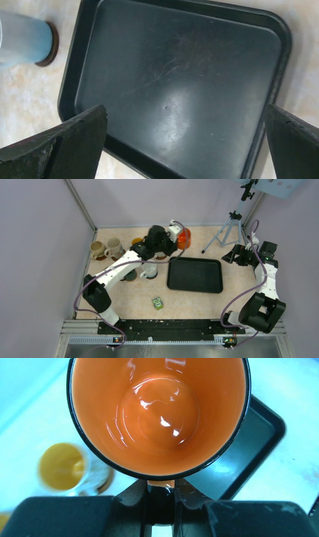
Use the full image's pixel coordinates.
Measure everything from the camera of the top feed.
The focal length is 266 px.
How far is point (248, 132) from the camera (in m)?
0.308
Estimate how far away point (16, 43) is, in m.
0.436
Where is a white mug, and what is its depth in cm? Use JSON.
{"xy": [15, 39], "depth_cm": 43.3}
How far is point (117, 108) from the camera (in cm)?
41.3
